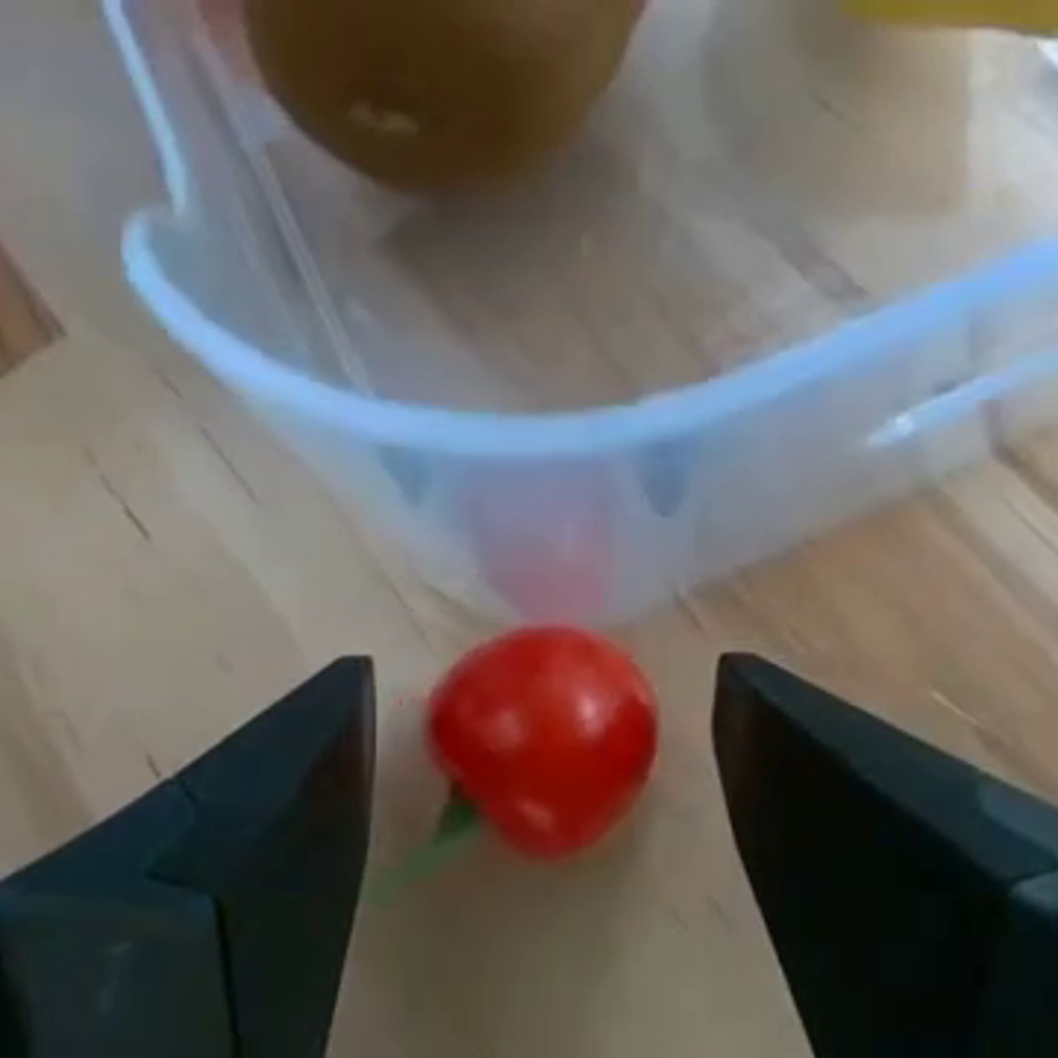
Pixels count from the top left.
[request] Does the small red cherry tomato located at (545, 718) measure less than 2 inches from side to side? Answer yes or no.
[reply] yes
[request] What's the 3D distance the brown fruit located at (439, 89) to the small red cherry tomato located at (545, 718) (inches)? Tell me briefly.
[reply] That's roughly 2.8 inches.
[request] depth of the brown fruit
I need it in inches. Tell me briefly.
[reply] I'd estimate 4.2 inches.
